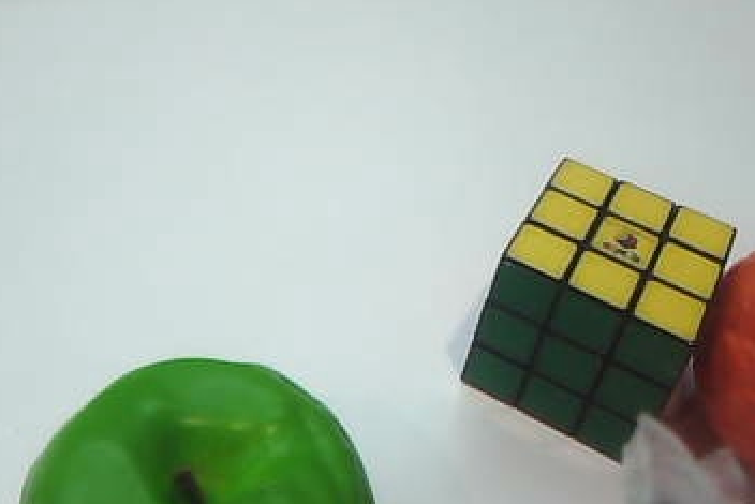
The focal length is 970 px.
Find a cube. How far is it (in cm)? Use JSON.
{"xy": [608, 277], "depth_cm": 27.5}
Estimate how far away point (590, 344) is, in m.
0.277
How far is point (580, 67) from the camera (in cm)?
46.8
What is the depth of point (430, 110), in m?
0.423
